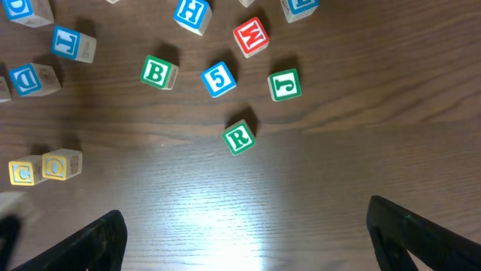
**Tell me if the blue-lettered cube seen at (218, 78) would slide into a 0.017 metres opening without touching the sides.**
nope

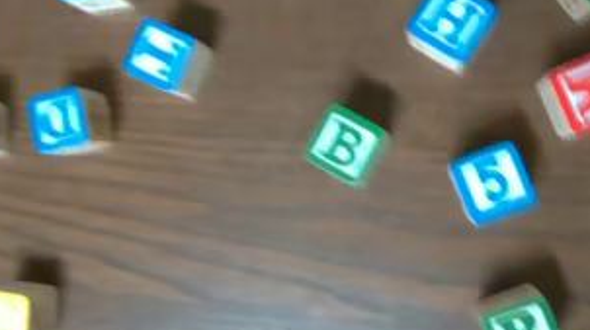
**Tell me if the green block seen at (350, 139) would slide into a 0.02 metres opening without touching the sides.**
nope

